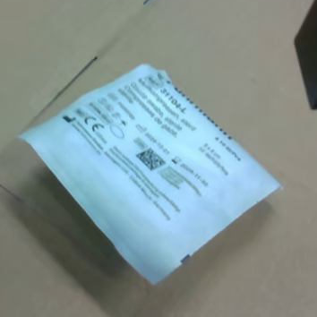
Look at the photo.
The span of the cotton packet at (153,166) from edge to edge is 6.8 cm.
